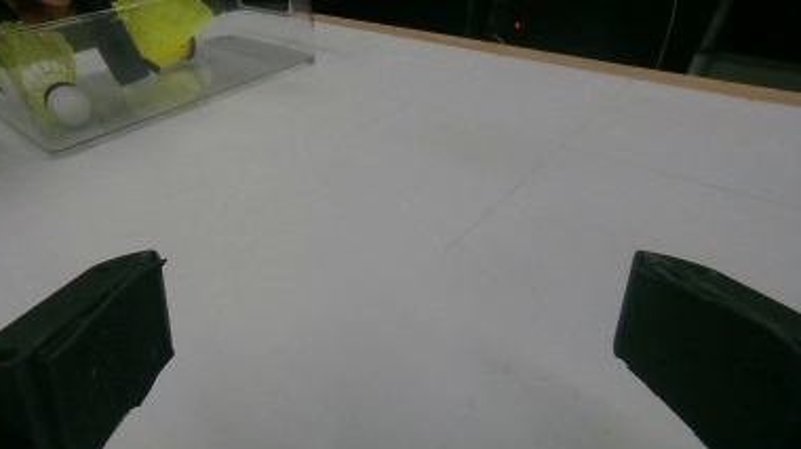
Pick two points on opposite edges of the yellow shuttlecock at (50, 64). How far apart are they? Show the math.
Actual size ~ 4.3 cm
Opposite edges: (23, 95), (69, 43)
Size in pixels = sqrt((69 - 23)**2 + (95 - 43)**2) = 69 px
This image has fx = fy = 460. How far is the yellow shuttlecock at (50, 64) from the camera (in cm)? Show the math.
Distance = focal length * actual size / size in pixels = 460 * 4.3 / 69 = 28.7 cm
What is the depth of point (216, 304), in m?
0.192
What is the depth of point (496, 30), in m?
1.639
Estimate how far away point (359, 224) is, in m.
0.232
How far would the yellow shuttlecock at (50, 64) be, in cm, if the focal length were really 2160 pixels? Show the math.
Distance = focal length * actual size / size in pixels = 2160 * 4.3 / 69 = 134.6 cm
